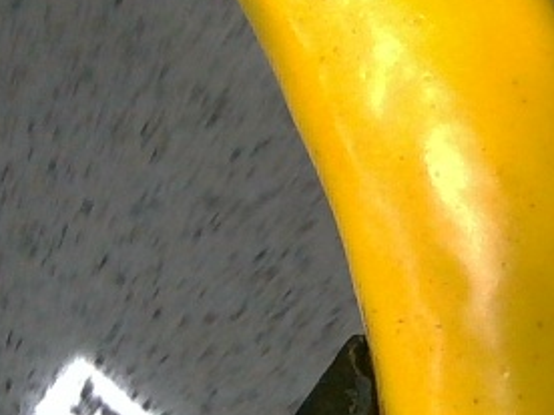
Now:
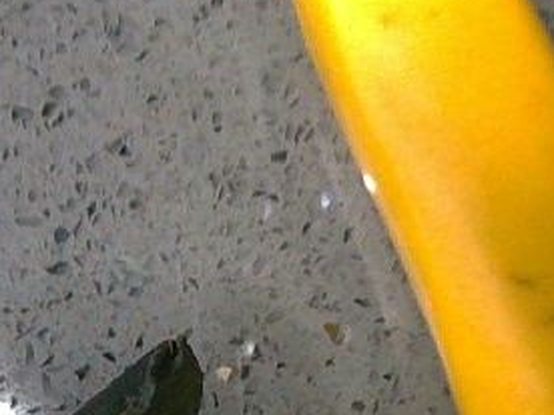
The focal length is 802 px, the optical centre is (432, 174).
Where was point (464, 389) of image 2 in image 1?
out of view
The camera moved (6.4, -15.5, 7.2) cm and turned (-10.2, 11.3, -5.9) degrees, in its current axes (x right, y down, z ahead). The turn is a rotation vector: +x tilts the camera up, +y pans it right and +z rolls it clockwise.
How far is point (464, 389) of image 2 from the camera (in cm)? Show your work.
Same point in image 1: out of view, so can't triangulate
Estimated depth ≈ 10.3 cm
